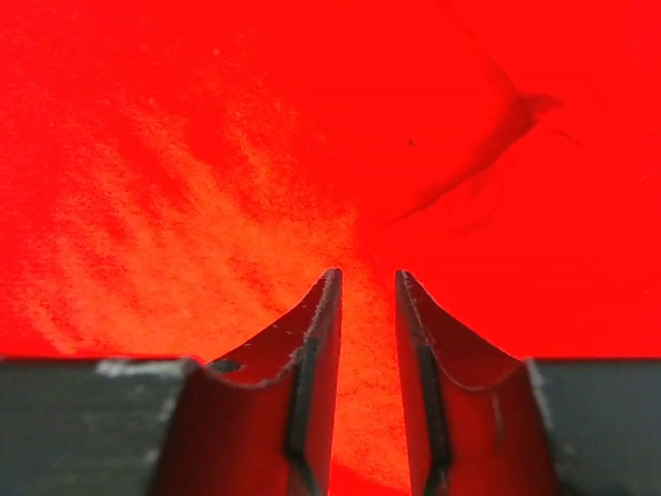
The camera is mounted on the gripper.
The lateral move that lines the hand up with the red cloth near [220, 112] is 0.049 m left.
In the gripper's forward direction, the gap from the tips to the red cloth measures 0.045 m.
